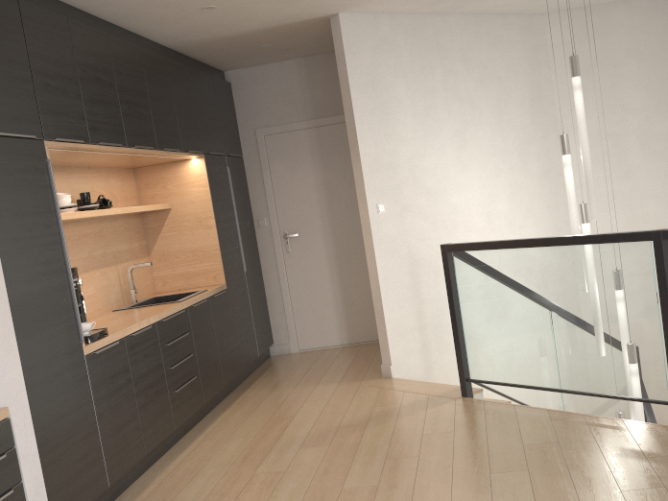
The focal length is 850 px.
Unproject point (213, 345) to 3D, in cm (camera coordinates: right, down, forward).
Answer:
(-90, 71, 634)

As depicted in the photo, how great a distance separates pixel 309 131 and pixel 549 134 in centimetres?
216

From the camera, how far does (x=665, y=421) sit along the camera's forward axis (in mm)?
7631

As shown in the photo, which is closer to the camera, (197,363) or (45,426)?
(45,426)

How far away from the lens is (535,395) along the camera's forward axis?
5.86 metres

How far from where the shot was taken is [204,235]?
686 cm

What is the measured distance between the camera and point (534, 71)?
7401 millimetres

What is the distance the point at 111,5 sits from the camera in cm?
504

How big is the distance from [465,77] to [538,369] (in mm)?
2874

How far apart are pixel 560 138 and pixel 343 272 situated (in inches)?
108

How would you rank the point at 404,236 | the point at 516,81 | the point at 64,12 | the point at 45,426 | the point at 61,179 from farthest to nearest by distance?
the point at 516,81, the point at 404,236, the point at 61,179, the point at 64,12, the point at 45,426

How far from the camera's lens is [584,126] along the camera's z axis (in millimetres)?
5705

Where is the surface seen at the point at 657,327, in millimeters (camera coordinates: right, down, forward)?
(1641, 392, 4269)

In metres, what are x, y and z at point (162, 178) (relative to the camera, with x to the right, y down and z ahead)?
(-1.37, -0.58, 6.88)

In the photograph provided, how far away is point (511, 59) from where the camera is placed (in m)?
7.24

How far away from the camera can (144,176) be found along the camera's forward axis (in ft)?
22.6

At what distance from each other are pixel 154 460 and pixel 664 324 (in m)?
3.00

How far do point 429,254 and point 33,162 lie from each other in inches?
132

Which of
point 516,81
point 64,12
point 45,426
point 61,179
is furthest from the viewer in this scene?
point 516,81

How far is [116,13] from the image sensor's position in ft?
17.2

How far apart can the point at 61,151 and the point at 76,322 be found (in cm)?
101

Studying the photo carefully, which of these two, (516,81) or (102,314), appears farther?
(516,81)
